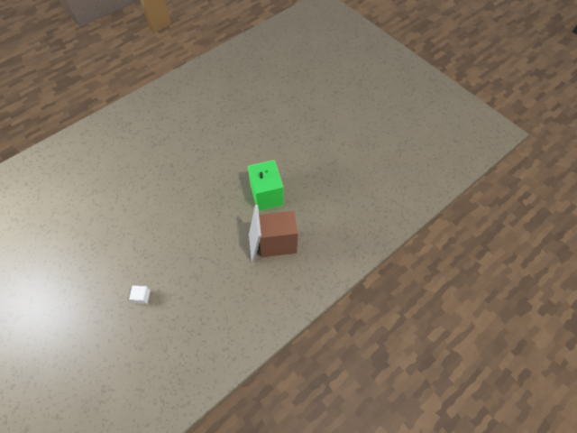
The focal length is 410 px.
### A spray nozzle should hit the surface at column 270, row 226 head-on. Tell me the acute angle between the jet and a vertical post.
about 0 degrees

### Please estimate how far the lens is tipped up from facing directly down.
about 28 degrees

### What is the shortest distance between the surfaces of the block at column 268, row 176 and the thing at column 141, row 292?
about 24.6 centimetres

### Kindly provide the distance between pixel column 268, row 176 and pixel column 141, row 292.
about 30.4 centimetres

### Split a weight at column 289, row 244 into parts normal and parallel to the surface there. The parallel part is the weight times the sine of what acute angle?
about 90 degrees

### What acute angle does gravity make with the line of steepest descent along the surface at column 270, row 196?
about 0 degrees

